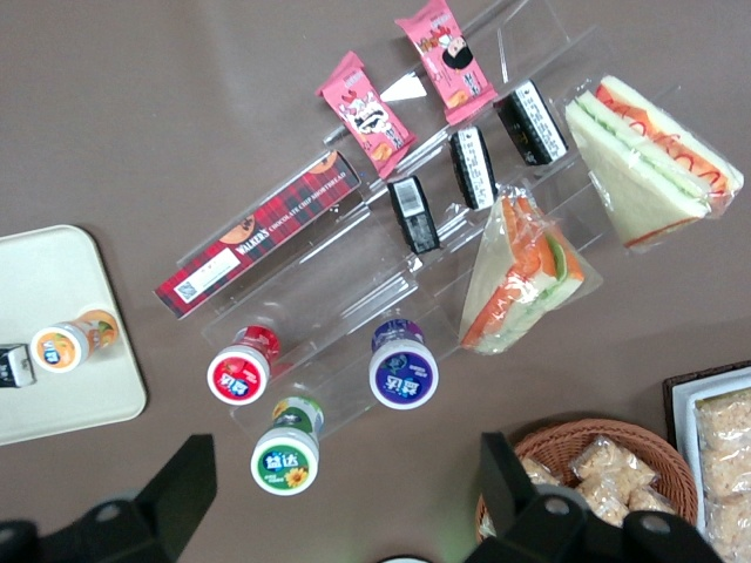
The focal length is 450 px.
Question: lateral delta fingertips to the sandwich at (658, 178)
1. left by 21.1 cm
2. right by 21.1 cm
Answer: 2

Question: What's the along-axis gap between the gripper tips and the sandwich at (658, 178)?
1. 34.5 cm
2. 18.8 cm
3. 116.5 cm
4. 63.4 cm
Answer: 2

